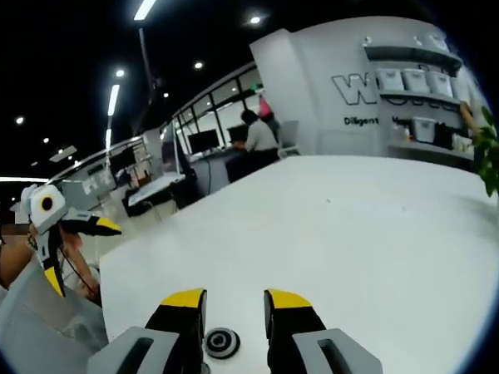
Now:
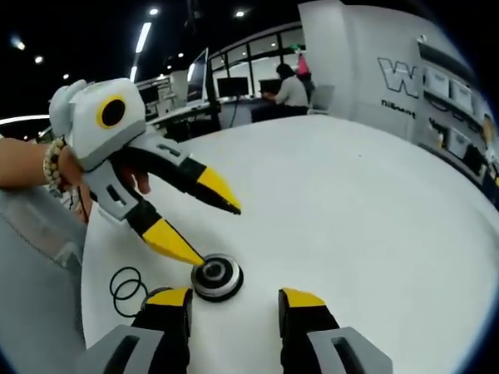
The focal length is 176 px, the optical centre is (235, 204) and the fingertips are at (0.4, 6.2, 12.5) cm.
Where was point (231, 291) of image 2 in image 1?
[233, 351]
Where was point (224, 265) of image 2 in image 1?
[224, 335]
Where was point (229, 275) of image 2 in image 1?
[229, 341]
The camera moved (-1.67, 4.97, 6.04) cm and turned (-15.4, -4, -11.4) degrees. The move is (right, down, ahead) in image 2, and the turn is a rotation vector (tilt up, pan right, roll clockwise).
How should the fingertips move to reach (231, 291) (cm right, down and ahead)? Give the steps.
In image 1: (233, 351)
Lens distortion: too large to triangulate
Depth ≈ 12.8 cm
Right of the camera ≈ -0.3 cm
Down from the camera ≈ 7.0 cm
From the fingertips = (right, down, depth) - fingertips = (-0.3, 7.0, 12.8) - (0.4, 6.2, 12.5) = (-0.7, 0.8, 0.3) cm
Between the fingers? yes
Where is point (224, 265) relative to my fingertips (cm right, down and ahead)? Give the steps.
In image 1: (224, 335)
Lens distortion: too large to triangulate
Depth ≈ 14.1 cm
Right of the camera ≈ -1.0 cm
Down from the camera ≈ 5.1 cm
From the fingertips = (right, down, depth) - fingertips = (-1.0, 5.1, 14.1) - (0.4, 6.2, 12.5) = (-1.4, -1.1, 1.6) cm
Between the fingers? no
